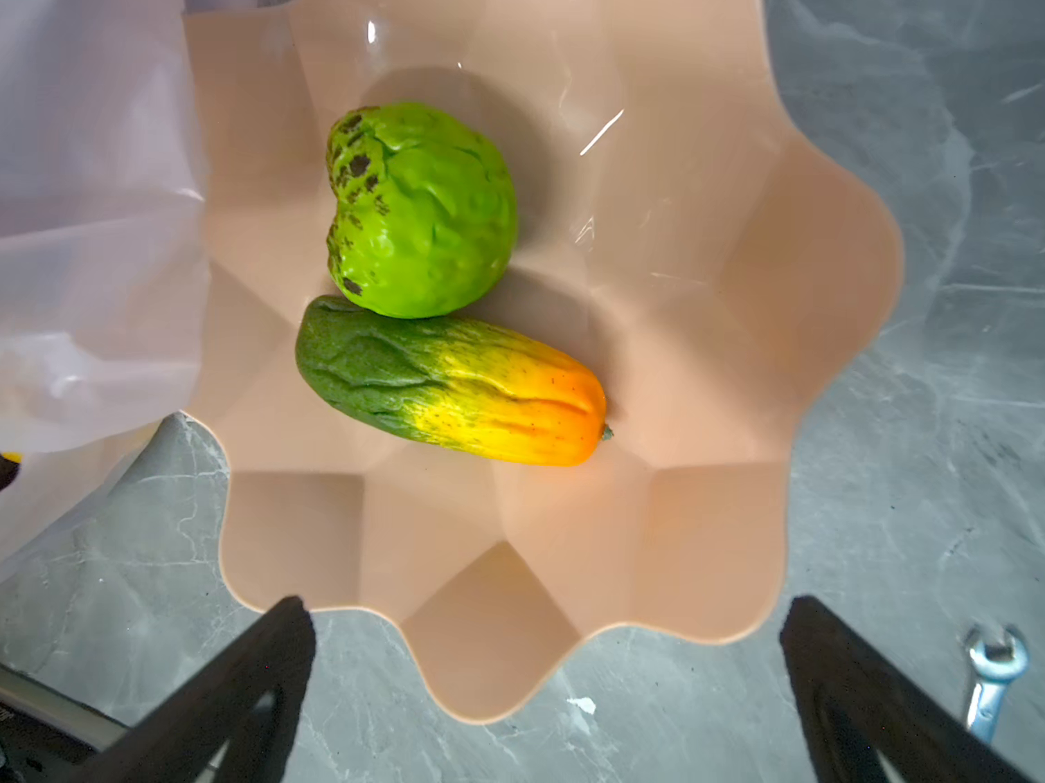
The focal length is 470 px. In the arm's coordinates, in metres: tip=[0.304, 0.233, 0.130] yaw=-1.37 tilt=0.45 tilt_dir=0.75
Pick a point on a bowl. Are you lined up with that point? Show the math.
Bowl: pixel (697, 276)
Where the gripper would land: (605, 473)
Error right in the image ~ 0.033 m
Error up in the image ~ 0.070 m
Image right, in the arm's axes = (cos(yaw), sin(yaw)) = (cos(-1.37), sin(-1.37)) = (0.199, -0.980)
Image up, in the arm's axes = (-sin(yaw), cos(yaw)) = (0.980, 0.199)
Move = error right * image right + error up * image up = 0.033 * (0.199, -0.980) + 0.070 * (0.980, 0.199) = (0.075, -0.018) m
Target = tip + move = (0.304, 0.233) + (0.075, -0.018) = (0.379, 0.215) m
Length of the move = sqrt(0.075**2 + (-0.018)**2) = 0.077 m
Lined up (within 0.02 m)? 0.077 >= 0.02, so no
